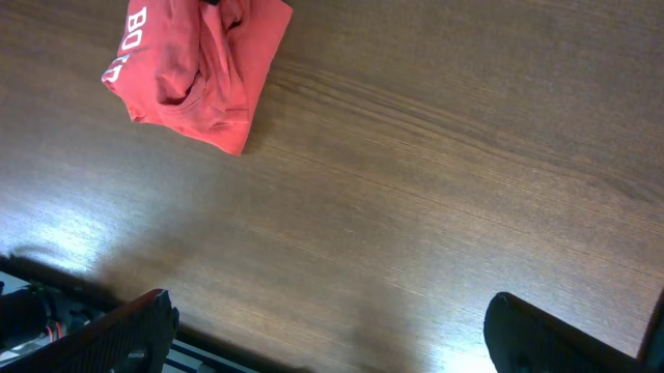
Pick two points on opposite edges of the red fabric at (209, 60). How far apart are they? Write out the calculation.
Actual size: about 16.8 cm
Edges: (126, 31), (263, 80)
Size in pixels = sqrt((263 - 126)^2 + (80 - 31)^2) = 145 px
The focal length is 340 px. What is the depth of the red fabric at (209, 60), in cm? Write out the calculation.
Distance from the camera = focal length * actual size / size in pixels = 340 * 16.8 / 145 = 39.4 cm
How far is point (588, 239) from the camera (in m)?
0.369
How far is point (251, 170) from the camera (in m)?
0.415
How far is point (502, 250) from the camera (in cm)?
38.0
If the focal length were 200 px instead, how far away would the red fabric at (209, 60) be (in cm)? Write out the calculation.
Distance from the camera = focal length * actual size / size in pixels = 200 * 16.8 / 145 = 23.2 cm
